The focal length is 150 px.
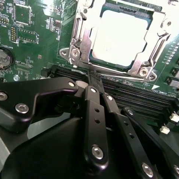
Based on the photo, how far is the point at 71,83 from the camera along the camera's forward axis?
115mm

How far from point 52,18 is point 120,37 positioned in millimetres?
65

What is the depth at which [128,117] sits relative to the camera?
0.114 metres

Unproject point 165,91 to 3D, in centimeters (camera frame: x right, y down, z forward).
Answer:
(8.2, 0.3, 16.3)

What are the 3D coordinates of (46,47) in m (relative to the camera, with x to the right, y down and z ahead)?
(-0.044, -0.044, 0.150)

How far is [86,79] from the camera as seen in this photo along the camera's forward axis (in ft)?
0.482

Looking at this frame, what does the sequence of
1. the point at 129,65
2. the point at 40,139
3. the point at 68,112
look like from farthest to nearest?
the point at 129,65 → the point at 68,112 → the point at 40,139

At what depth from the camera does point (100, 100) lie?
0.125 m

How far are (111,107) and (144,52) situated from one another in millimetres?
62

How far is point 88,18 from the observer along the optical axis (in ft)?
0.411

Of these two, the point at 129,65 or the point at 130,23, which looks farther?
the point at 129,65

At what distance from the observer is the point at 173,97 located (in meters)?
0.166

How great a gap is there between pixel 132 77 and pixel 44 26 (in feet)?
0.332

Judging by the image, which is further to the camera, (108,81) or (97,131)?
(108,81)

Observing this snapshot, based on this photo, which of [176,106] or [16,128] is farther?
[176,106]

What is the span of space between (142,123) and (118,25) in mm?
82

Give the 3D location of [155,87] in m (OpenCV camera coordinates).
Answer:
(0.070, -0.002, 0.161)

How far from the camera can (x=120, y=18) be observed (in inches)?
4.79

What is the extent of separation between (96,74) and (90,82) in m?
0.019

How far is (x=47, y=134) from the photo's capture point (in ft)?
0.231

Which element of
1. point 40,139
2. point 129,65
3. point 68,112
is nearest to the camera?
point 40,139

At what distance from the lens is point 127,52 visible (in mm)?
137
